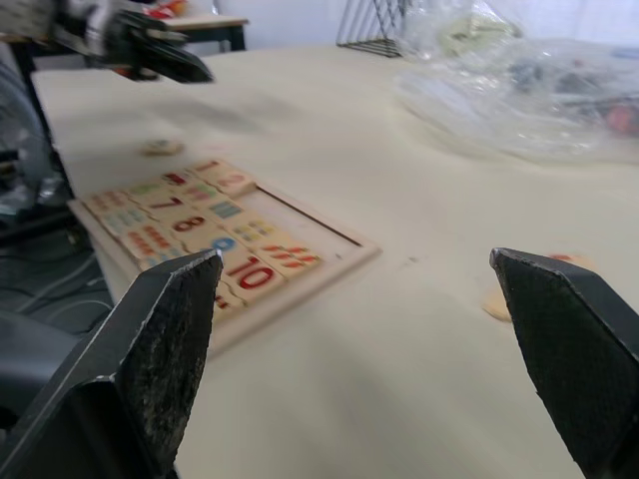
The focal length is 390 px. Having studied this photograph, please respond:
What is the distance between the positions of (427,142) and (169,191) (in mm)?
251

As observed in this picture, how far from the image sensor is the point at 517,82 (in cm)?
49.3

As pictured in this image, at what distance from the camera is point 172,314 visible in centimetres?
7.0

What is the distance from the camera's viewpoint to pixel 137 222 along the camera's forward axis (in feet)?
0.86

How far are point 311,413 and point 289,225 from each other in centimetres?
13.6

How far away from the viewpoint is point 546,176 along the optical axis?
0.33 metres

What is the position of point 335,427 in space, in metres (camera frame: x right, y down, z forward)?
(0.007, 0.074, 0.149)

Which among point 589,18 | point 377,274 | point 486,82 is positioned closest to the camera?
point 377,274

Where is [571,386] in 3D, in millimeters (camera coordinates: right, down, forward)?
(47, 28, 70)

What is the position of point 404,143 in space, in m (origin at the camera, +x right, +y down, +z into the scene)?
(0.088, -0.093, 0.390)

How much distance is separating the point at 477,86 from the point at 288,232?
35.5 cm

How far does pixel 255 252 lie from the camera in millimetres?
232

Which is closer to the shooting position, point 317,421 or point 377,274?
point 317,421

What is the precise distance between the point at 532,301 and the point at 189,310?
0.237ft

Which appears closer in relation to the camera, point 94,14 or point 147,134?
point 94,14

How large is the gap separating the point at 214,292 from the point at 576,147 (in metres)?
0.39

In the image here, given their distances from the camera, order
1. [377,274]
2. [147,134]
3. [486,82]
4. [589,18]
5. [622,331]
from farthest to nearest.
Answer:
[589,18], [486,82], [147,134], [377,274], [622,331]

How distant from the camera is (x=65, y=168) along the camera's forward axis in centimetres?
35.8

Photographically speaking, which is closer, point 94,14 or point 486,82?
point 94,14

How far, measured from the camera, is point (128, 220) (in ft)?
0.87

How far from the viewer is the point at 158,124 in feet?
1.47

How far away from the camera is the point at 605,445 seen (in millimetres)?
62

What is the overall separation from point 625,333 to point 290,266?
0.566 ft
